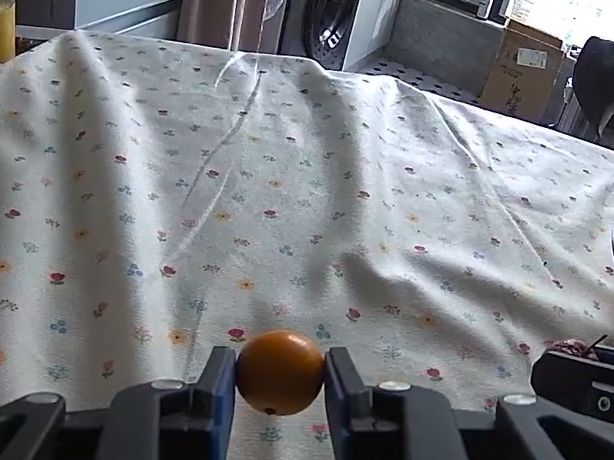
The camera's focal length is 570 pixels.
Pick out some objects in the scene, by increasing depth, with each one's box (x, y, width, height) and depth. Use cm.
brown egg: [236, 330, 88, 85]; 13.8 cm
cardboard box: [478, 19, 86, 104]; 225.0 cm

